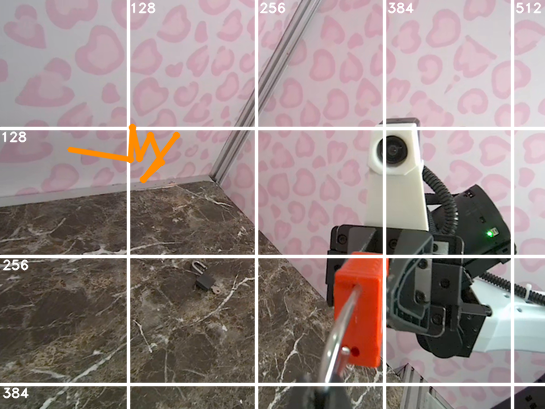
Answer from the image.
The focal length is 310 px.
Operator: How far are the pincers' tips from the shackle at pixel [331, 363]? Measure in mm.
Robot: ~11 mm
